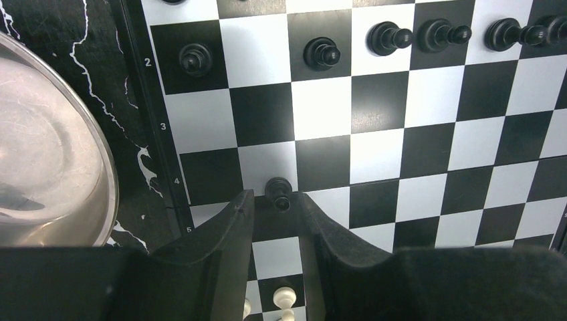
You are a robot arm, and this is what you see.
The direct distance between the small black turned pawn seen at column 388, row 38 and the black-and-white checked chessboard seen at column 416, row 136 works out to 0.061m.
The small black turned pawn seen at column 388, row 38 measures 0.015m across.
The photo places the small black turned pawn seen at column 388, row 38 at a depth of 0.136m.
